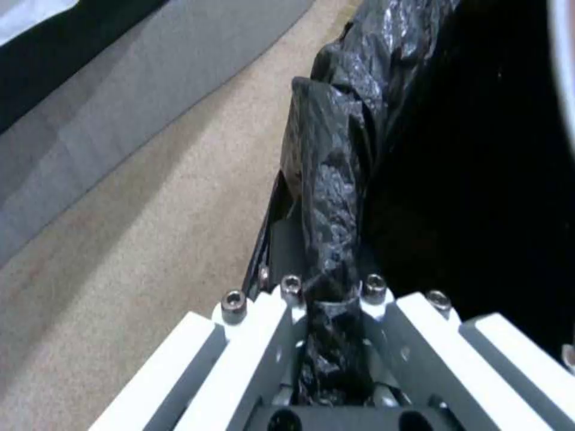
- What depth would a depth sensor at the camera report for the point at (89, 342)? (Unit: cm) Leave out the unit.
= 41.0
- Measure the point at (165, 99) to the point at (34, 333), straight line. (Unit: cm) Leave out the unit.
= 35.5
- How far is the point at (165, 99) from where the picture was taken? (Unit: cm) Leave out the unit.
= 56.5
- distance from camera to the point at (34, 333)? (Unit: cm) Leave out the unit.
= 40.9
